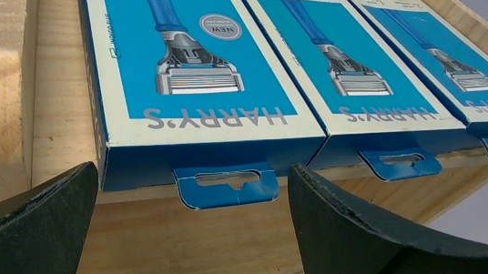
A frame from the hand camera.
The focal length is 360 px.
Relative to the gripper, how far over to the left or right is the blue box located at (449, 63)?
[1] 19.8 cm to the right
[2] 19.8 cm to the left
1
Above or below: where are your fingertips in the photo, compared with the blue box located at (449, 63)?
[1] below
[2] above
1
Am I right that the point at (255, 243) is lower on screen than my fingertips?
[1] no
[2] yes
2
